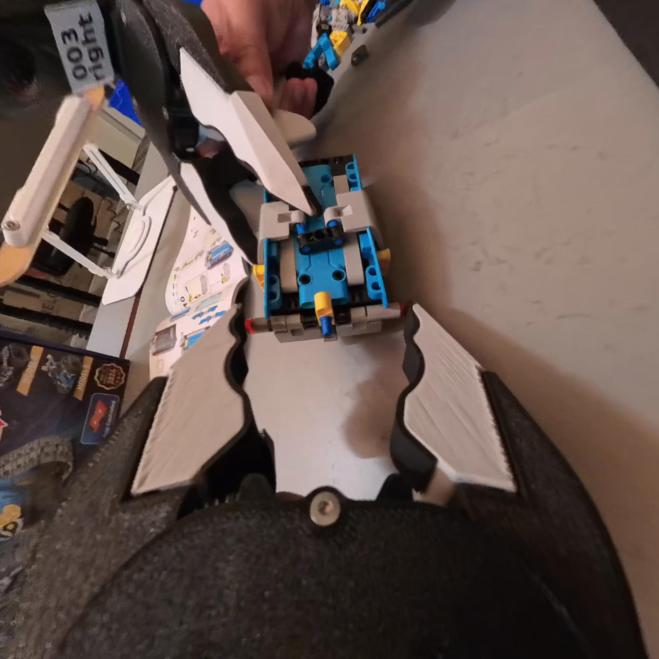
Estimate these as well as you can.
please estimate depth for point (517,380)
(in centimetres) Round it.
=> 12 centimetres
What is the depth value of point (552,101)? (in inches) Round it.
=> 6 inches
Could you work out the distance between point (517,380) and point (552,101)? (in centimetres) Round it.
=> 15 centimetres
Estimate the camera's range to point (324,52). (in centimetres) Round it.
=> 28 centimetres
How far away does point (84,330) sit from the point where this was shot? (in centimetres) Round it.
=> 159 centimetres
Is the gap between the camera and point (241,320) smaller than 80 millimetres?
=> No
